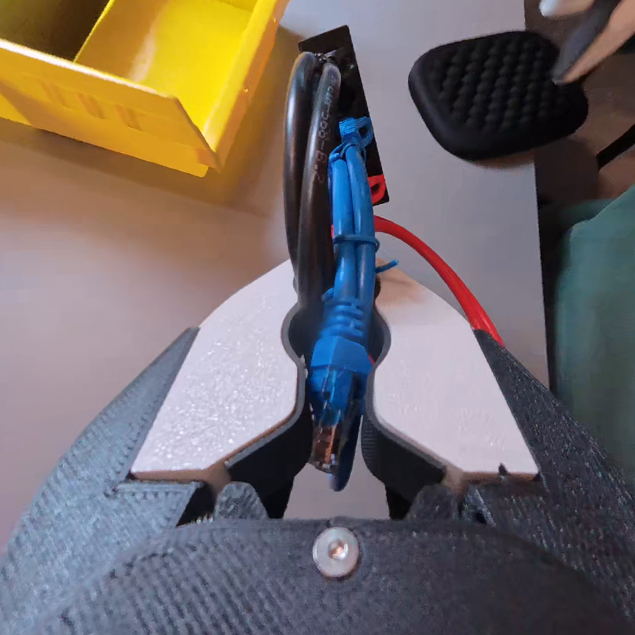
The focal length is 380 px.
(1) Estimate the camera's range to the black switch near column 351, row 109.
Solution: 0.122 metres
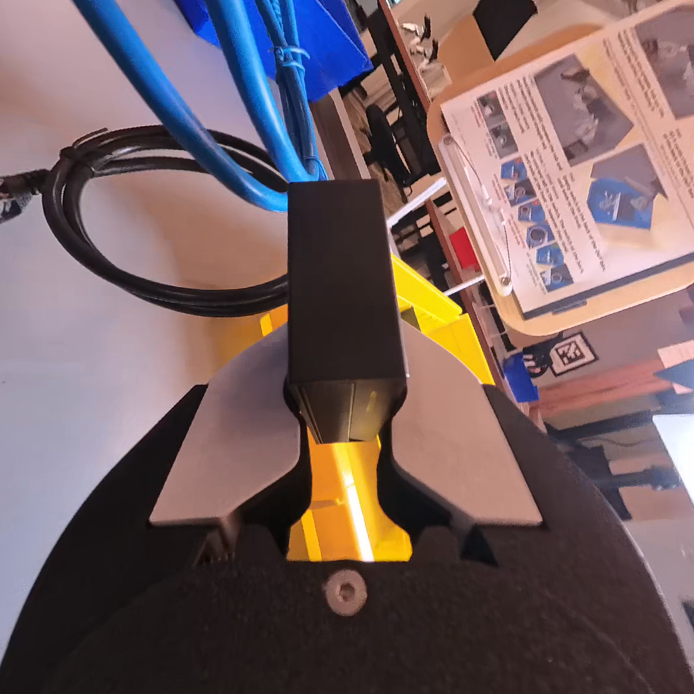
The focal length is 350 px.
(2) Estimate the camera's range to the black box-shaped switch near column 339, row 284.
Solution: 0.075 metres
